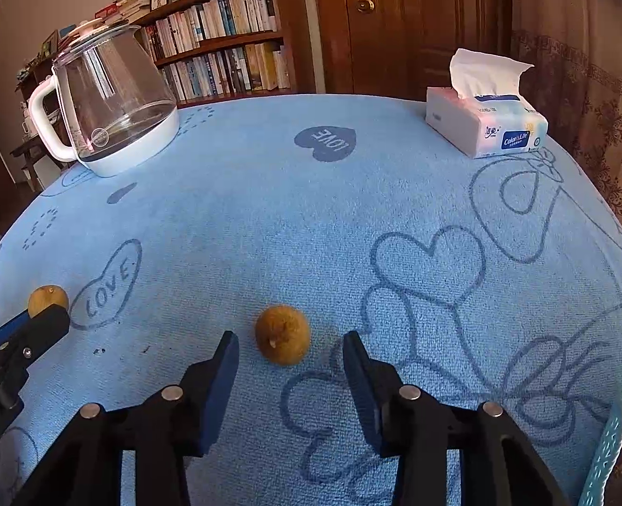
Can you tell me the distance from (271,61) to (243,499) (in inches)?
48.39

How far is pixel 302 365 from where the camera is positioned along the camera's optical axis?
128 mm

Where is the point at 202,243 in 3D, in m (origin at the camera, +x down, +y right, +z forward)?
(-0.007, -0.073, 0.185)

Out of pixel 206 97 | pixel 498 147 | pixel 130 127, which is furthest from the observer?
pixel 206 97

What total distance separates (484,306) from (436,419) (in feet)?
0.326

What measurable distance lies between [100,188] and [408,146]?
34.0 centimetres

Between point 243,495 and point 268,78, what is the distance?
123.8 centimetres

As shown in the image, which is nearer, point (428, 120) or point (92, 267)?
point (92, 267)

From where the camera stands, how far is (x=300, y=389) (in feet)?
0.395

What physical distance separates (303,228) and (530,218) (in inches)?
7.11

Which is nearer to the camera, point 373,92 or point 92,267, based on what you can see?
point 92,267

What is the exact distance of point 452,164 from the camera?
22.8 centimetres

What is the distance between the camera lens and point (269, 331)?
0.120 metres

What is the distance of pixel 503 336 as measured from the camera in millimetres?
124

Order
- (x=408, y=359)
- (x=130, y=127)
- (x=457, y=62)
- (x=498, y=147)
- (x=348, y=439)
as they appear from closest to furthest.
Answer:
(x=348, y=439)
(x=408, y=359)
(x=457, y=62)
(x=498, y=147)
(x=130, y=127)

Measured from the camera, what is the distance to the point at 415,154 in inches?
9.48

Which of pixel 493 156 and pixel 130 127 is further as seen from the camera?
pixel 130 127

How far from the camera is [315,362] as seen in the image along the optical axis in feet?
0.421

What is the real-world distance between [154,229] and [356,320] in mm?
166

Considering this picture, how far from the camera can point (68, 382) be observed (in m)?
0.118

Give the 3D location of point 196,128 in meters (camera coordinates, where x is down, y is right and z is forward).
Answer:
(-0.164, -0.146, 0.327)

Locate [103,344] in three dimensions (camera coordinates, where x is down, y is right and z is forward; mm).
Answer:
(56, -129, 137)

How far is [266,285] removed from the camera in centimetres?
15.9
